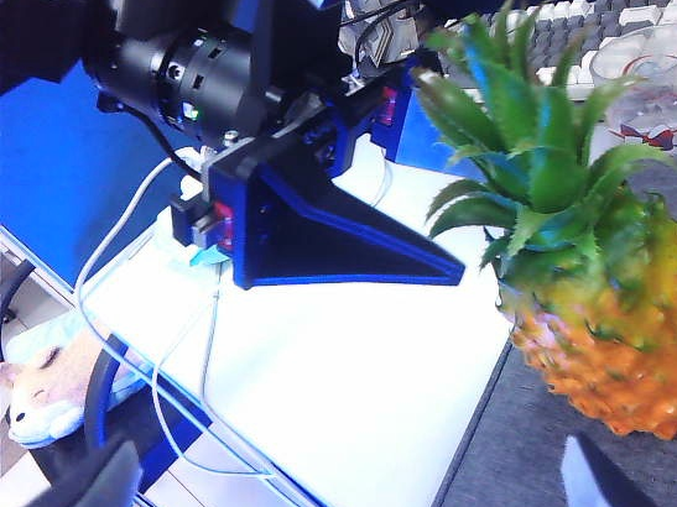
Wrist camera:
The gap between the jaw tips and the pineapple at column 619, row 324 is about 6.2 in.
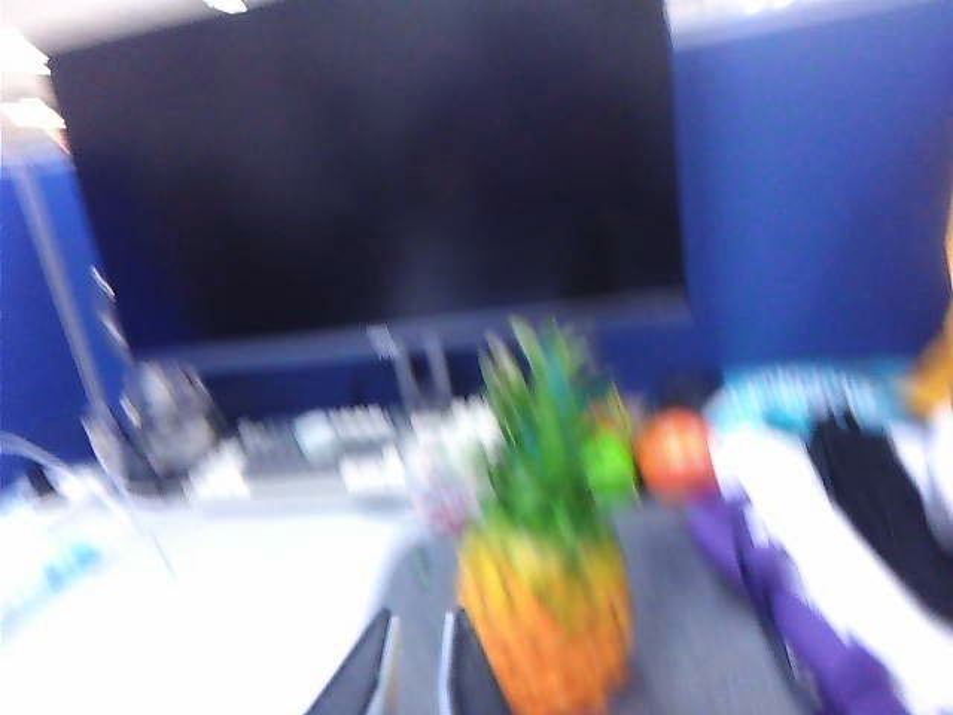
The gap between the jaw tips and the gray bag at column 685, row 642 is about 15.0 in.
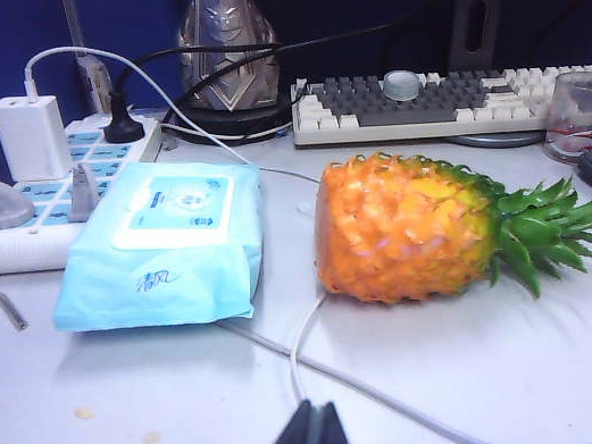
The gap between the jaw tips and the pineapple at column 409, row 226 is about 9.0 in.
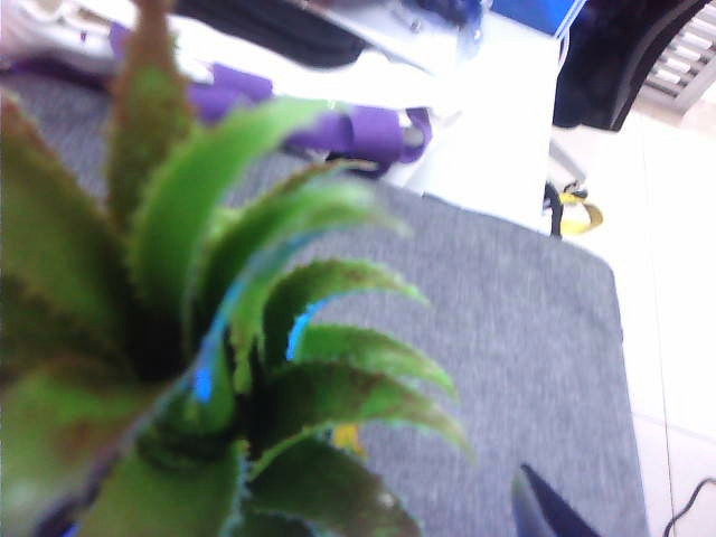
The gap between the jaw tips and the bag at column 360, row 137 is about 10.0 in.
